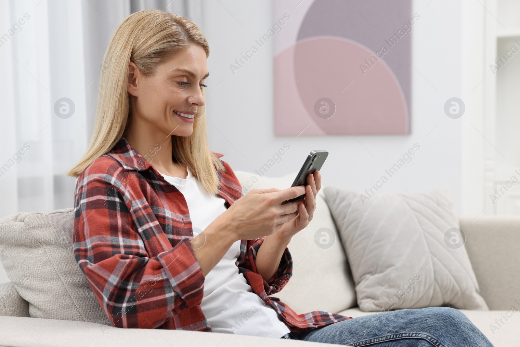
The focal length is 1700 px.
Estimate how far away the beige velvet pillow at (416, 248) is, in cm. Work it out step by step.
Endpoints: (325, 188), (488, 308)
Physical size ≈ 46.5 cm
Size in the image = √((488 − 325)² + (308 − 188)²) = 202 px
Depth = focal length × physical size / size in the image = 1700 × 46.5 / 202 = 391.3 cm
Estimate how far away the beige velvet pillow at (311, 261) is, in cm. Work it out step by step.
Endpoints: (289, 174), (332, 312)
Physical size ≈ 33.0 cm
Size in the image = √((332 − 289)² + (312 − 174)²) = 145 px
Depth = focal length × physical size / size in the image = 1700 × 33.0 / 145 = 386.9 cm
